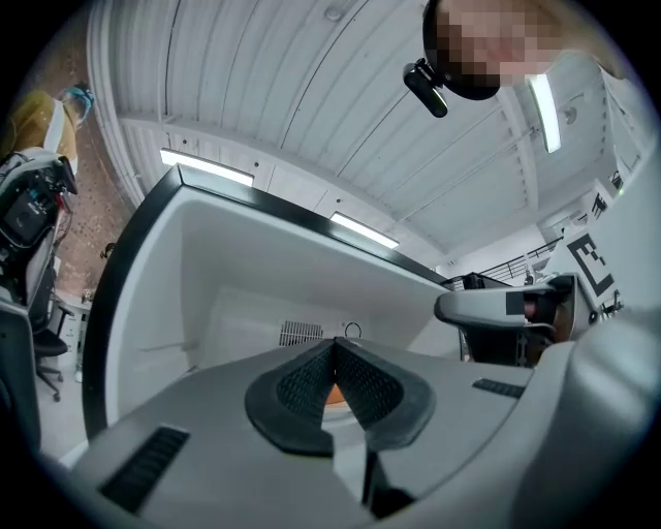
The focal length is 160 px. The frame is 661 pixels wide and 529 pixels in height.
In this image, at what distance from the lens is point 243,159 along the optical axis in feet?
4.944

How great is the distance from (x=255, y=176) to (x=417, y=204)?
2.234 metres

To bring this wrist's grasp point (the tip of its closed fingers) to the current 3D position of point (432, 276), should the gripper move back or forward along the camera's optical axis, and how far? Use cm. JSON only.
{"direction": "forward", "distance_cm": 9.8}

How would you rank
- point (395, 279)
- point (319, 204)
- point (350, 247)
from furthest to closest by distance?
1. point (319, 204)
2. point (395, 279)
3. point (350, 247)

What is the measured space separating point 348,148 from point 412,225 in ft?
5.142

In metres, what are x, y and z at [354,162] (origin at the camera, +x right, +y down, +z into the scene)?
(0.251, -1.127, 1.556)

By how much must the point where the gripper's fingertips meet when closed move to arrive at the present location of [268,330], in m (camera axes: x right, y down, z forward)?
(-0.118, 0.061, 0.136)

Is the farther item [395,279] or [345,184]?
[345,184]

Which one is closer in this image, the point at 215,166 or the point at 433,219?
the point at 215,166

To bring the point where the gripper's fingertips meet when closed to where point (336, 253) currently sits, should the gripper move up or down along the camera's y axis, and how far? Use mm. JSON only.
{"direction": "up", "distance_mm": 62}

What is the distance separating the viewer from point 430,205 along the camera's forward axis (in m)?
1.965

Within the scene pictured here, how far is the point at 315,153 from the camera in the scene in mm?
1482

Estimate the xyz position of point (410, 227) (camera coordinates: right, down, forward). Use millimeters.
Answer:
(1223, -561, 2260)

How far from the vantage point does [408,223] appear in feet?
7.441

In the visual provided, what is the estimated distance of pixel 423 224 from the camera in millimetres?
2347

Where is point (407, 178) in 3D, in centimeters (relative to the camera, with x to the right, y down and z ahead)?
(91.6, -104.3, 165.9)

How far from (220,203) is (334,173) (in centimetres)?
190.8

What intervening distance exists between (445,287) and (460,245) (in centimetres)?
343.7

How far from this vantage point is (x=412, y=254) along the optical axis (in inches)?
127.18

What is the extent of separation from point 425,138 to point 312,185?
139.8 cm

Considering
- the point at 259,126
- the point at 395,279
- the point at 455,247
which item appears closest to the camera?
the point at 395,279

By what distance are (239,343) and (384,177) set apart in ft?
6.676

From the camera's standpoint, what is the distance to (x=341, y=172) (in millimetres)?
1678

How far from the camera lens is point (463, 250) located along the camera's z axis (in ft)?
8.503

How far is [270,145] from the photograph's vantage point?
4.456ft

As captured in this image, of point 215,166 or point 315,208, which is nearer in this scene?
point 215,166

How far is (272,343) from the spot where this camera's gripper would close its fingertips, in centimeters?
19.3
